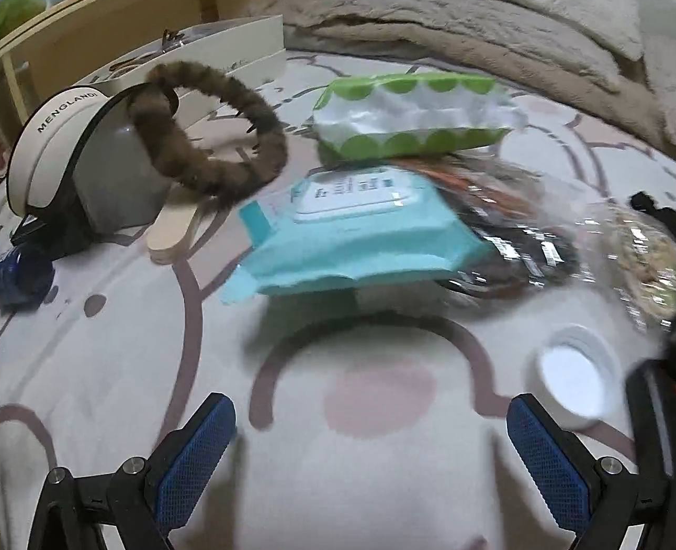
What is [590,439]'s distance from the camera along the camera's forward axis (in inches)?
3.96

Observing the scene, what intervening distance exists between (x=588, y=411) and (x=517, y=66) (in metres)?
0.57

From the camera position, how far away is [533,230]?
16.1cm

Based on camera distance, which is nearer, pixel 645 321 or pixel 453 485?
pixel 453 485

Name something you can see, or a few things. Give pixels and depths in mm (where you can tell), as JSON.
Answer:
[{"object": "white lid", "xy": [576, 375], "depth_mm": 121}, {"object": "brown furry headband", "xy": [213, 127], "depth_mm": 369}, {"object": "blue jar", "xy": [17, 276]}, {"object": "green-and-white pack", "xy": [412, 113], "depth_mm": 170}, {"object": "white visor", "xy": [61, 147]}]

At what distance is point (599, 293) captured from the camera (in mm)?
152

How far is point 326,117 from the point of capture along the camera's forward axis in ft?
0.55

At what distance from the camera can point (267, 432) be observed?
4.96 inches

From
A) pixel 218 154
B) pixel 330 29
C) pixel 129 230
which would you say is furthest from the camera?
pixel 330 29

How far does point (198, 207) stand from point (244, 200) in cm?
3.9

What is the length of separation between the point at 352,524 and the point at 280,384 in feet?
0.23

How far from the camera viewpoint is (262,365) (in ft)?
0.49

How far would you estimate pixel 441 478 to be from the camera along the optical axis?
0.10 m

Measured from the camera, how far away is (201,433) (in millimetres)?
85

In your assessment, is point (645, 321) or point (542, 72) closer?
point (645, 321)

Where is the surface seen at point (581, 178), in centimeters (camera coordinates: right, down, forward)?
(22.3, -9.8, 23.0)

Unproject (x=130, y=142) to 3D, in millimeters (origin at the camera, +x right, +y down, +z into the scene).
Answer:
(-160, -103, 195)

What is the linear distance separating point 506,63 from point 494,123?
0.42 metres
